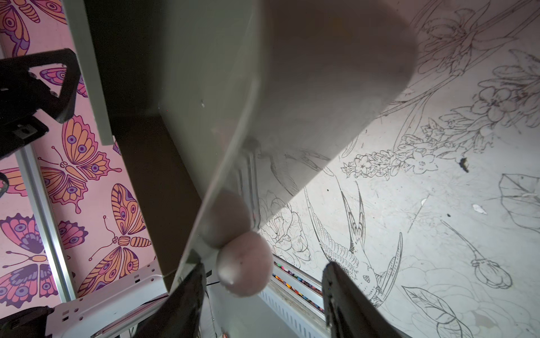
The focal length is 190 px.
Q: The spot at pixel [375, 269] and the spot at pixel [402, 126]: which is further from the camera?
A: spot at pixel [375, 269]
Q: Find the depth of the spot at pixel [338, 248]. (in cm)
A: 25.7
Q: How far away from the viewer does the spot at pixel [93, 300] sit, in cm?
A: 33.9
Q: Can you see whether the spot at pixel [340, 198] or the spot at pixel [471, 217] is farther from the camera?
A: spot at pixel [340, 198]
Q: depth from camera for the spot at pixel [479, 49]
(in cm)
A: 13.3
